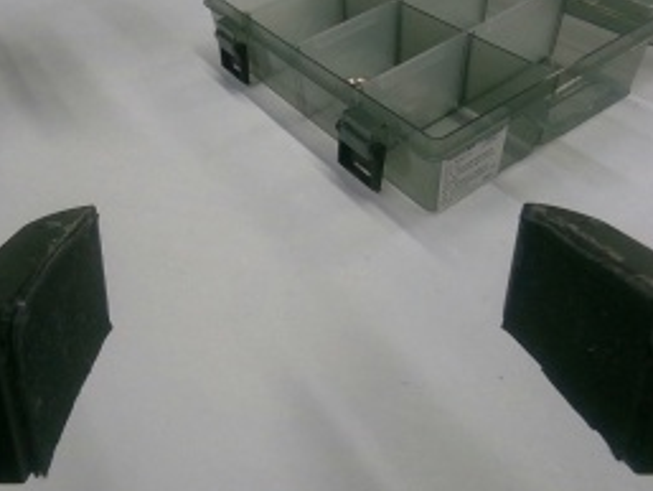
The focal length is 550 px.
Question: How far away does the spot at pixel (229, 21) sit from the point where this was shot?
[A] 70 cm [B] 30 cm [C] 46 cm [D] 108 cm
Answer: [B] 30 cm

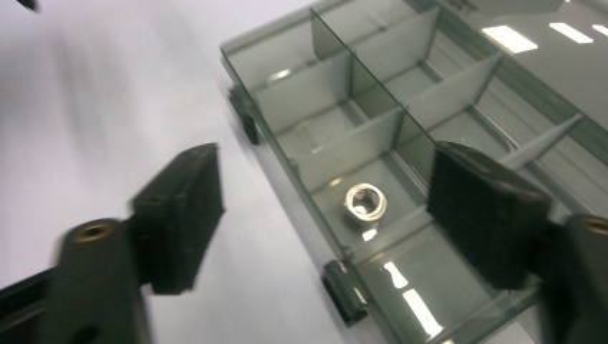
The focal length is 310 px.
Question: How far away does the spot at pixel (70, 250) sit from the point where this was shot?
[A] 2 cm [B] 4 cm [C] 6 cm [D] 1 cm
Answer: [C] 6 cm

